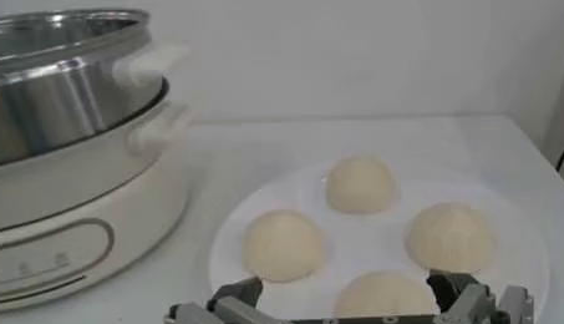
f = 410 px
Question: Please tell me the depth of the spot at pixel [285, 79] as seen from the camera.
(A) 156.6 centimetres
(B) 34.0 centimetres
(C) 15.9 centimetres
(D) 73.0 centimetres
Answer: (D)

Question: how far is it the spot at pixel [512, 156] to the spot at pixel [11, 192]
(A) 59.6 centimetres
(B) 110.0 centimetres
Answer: (A)

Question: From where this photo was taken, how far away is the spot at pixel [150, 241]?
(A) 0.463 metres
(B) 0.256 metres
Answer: (A)

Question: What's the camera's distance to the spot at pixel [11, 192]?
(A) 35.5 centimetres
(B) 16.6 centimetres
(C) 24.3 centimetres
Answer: (A)

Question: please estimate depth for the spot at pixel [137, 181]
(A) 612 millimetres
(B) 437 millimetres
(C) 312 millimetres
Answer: (B)

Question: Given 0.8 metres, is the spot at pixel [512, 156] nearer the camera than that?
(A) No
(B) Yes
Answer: (B)

